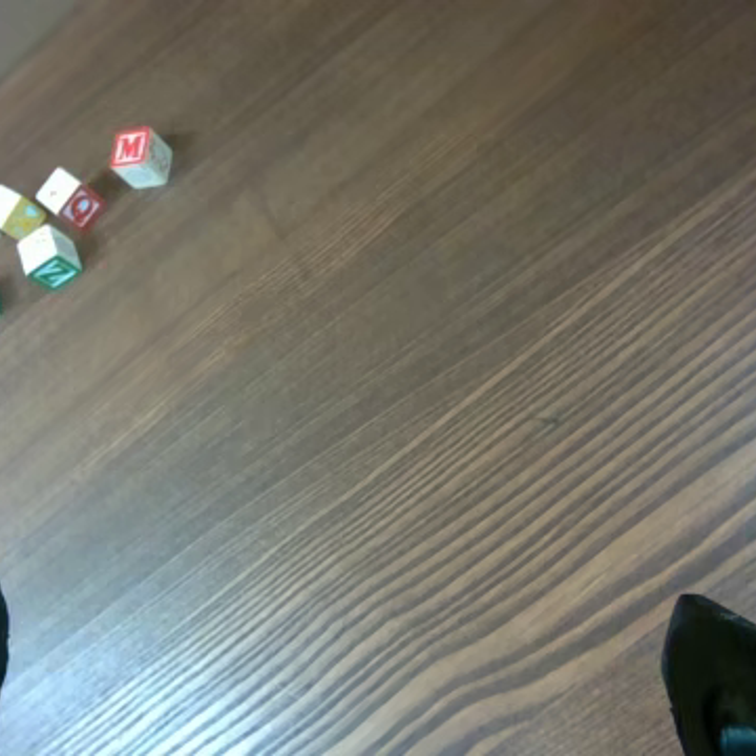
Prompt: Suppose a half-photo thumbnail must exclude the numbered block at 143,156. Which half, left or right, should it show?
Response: right

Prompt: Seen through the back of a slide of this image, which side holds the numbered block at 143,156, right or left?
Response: right

